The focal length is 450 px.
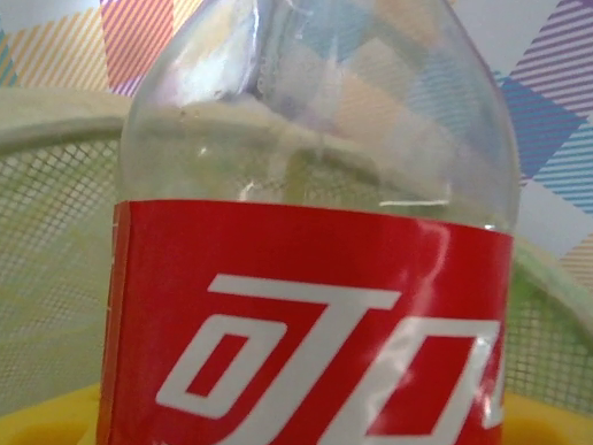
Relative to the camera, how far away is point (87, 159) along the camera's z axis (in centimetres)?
14.6

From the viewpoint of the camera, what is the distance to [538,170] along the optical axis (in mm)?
524

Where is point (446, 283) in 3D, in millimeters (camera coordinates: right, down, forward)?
(18, 7, 55)

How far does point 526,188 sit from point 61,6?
0.516 m

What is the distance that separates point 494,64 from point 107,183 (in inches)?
18.22

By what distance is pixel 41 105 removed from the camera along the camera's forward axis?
0.135m

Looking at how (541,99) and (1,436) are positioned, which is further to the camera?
(541,99)

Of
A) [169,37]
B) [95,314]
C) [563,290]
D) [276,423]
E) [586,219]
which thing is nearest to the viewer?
[276,423]

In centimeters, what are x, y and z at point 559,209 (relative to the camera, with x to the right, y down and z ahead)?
(30.5, -1.5, 53.4)

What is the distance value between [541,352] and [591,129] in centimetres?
41.6

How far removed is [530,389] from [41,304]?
18.4cm

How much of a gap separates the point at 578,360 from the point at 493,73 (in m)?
0.430

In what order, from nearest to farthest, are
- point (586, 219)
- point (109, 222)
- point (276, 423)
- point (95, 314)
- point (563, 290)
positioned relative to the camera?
point (276, 423) < point (563, 290) < point (109, 222) < point (95, 314) < point (586, 219)

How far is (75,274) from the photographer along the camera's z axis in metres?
0.177

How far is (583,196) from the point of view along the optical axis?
1.672 feet

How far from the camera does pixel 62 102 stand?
0.453 ft

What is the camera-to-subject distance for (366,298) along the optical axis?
5.2 cm

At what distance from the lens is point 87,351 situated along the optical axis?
0.218 meters

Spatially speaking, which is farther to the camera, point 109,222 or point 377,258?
point 109,222

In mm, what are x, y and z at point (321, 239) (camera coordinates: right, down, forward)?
(3, 2, 52)

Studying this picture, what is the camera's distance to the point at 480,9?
0.470 m

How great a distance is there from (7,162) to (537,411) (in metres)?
0.147

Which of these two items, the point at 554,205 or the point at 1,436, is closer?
the point at 1,436
